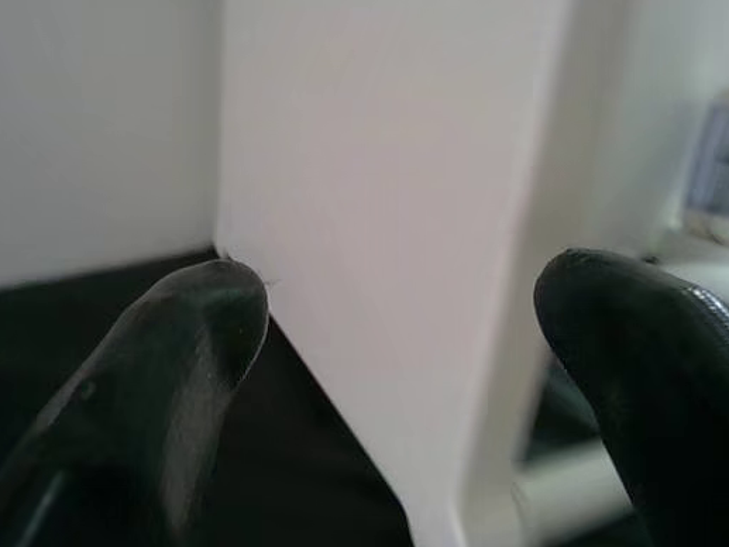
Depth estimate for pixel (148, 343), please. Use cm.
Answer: 6.9
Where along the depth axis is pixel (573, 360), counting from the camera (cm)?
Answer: 9.4
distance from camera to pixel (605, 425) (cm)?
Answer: 8.5
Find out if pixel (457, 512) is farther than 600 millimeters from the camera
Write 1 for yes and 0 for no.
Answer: 0
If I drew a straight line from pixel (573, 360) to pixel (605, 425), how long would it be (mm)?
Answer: 12
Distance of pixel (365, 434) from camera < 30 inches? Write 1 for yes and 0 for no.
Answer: 1
